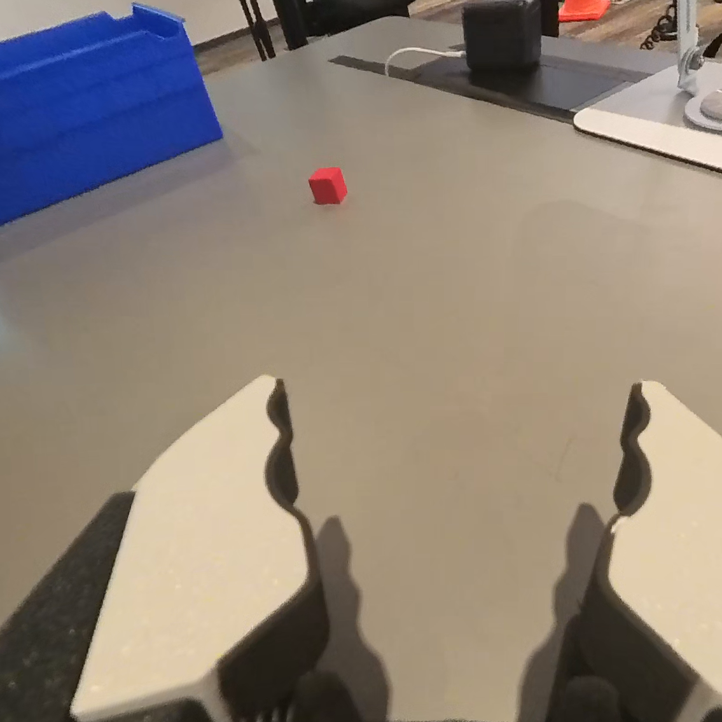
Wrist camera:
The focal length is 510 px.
Operator: What depth would a depth sensor at the camera report for the black box @ x=502, y=28, in inches?
Robot: Depth: 21.3 inches.
Operator: Quick one: depth of the blue bin @ x=40, y=126, in inches?
Robot: 21.4 inches.
Operator: Measure the spot at pixel x=460, y=335 to the small red cube @ x=327, y=186, straight line. Report lengths in inches.
Robot: roughly 8.1 inches
Operator: In this picture, how far from the camera is the grey table @ x=509, y=298, in inches?
Robot: Roughly 11.4 inches.
Operator: Of the small red cube @ x=327, y=186 and the spot at pixel x=460, y=335, which one is farther from the camera?
Robot: It would be the small red cube @ x=327, y=186.
Operator: The spot at pixel x=320, y=548 or the spot at pixel x=329, y=18: which one is farther away from the camera?
Robot: The spot at pixel x=329, y=18 is more distant.
